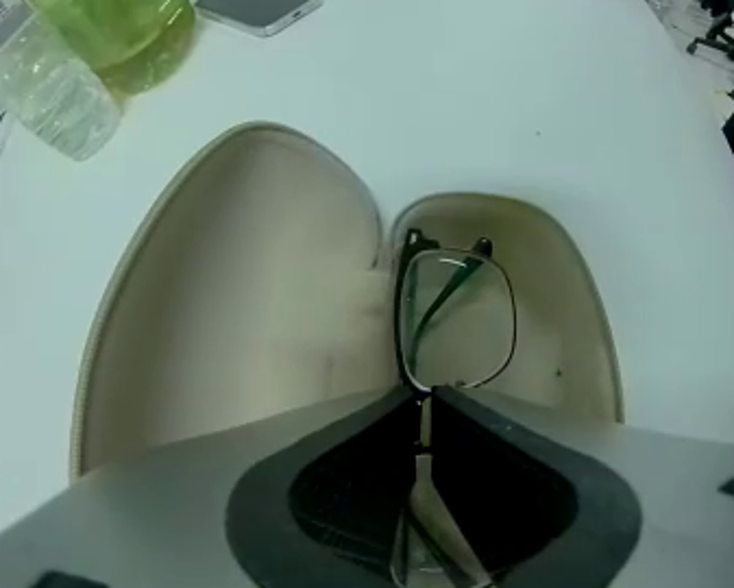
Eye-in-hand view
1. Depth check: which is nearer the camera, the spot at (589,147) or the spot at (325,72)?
the spot at (589,147)
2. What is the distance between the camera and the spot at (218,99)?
about 20.8 centimetres
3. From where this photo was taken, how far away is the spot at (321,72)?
about 19.8 centimetres
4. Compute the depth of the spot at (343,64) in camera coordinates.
about 19.7 centimetres
